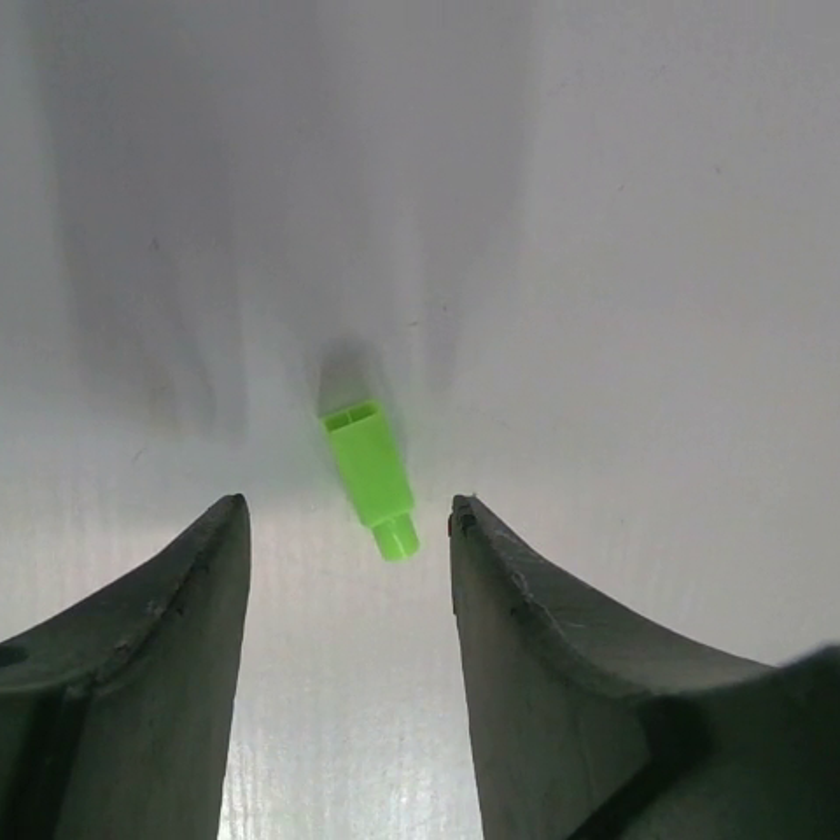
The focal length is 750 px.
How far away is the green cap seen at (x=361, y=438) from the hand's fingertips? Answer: 1.7 cm
